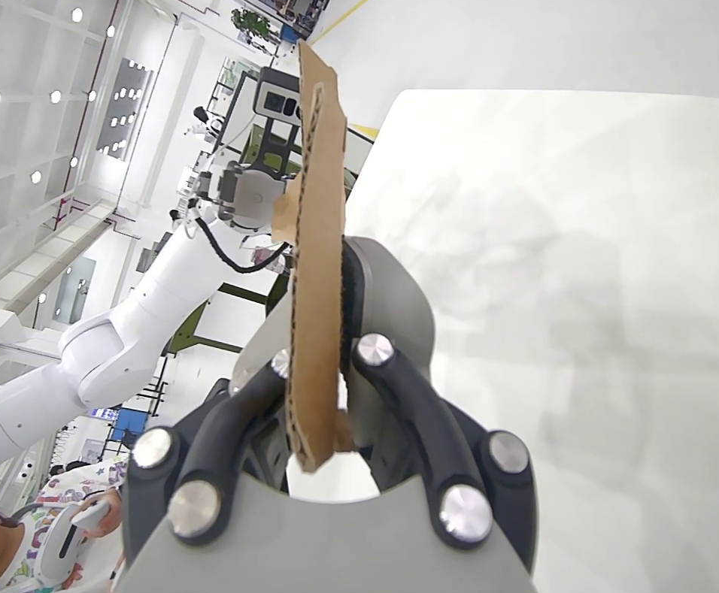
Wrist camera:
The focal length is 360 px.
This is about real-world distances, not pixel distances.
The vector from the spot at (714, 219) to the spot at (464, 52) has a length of 1.460 metres.
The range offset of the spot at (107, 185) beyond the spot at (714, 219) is 5.126 metres.
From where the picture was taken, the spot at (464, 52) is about 1.287 metres away.
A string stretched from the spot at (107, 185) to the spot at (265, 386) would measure 6.802 metres.
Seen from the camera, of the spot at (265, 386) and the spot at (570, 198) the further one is the spot at (570, 198).
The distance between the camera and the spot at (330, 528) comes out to 0.061 metres.
